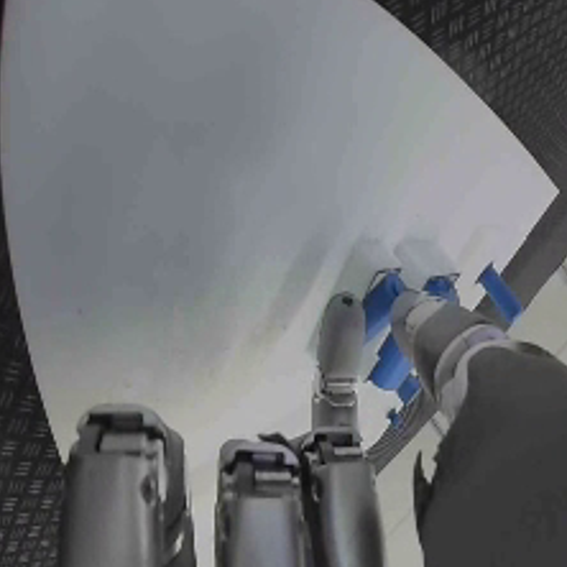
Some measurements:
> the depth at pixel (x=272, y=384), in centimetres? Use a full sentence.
Pixel (x=272, y=384) sits 15.6 centimetres from the camera.
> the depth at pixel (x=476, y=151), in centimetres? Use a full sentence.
Pixel (x=476, y=151) sits 14.2 centimetres from the camera.
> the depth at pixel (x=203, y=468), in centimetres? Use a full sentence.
Pixel (x=203, y=468) sits 16.3 centimetres from the camera.
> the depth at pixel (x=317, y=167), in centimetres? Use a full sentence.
Pixel (x=317, y=167) sits 9.9 centimetres from the camera.
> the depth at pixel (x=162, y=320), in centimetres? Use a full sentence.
Pixel (x=162, y=320) sits 9.6 centimetres from the camera.
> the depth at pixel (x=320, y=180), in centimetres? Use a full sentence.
Pixel (x=320, y=180) sits 10.3 centimetres from the camera.
